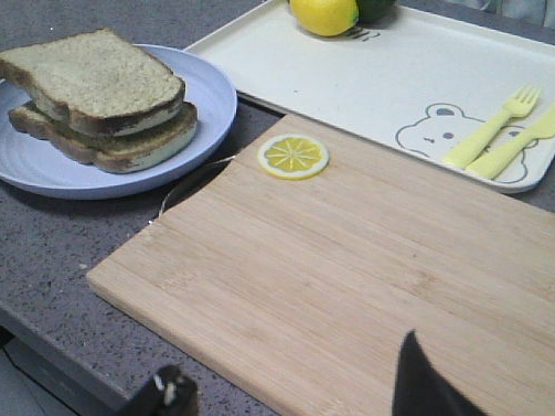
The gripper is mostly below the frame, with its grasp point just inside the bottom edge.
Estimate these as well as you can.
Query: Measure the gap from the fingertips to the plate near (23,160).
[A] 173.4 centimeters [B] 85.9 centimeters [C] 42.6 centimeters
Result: [C]
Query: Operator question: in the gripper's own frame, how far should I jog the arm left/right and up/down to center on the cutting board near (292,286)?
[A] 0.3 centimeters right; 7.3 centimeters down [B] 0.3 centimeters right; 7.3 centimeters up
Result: [A]
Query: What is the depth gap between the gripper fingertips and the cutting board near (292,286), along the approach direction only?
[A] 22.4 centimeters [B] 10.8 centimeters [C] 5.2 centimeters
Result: [A]
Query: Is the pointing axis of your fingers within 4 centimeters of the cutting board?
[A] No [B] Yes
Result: [A]
